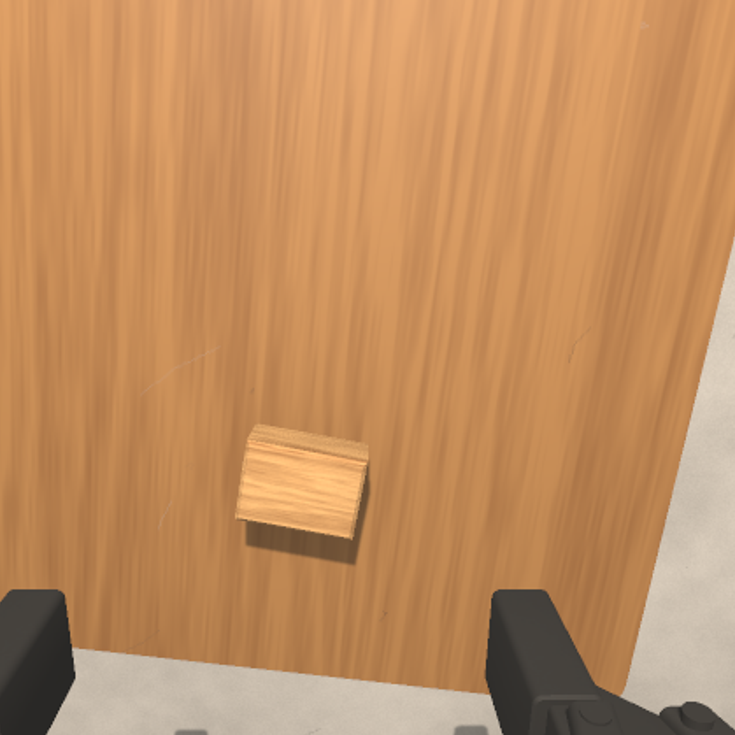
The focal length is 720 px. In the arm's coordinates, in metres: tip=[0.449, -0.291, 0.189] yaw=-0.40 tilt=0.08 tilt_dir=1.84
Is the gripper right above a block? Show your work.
Block: at (302, 481)
Going straight down, the gripper lands at: (317, 467)
Offset right in the picture ~ -0.006 m
Offset up in the picture ~ -0.005 m
Picture right, in the arm's axes = (cos(yaw), sin(yaw)) = (cos(-0.40), sin(-0.40)) = (0.921, -0.389)
Picture up, in the arm's axes = (-sin(yaw), cos(yaw)) = (0.389, 0.921)
Move = offset right * picture right + offset up * picture up = -0.006 * (0.921, -0.389) + (-0.005) * (0.389, 0.921) = (-0.007, -0.002) m
New position = tip + move = (0.449, -0.291) + (-0.007, -0.002) = (0.442, -0.293) m
Distance to move = sqrt((-0.007)**2 + (-0.002)**2) = 0.007 m
Lined up (within 0.02 m)? 0.007 < 0.02, so yes
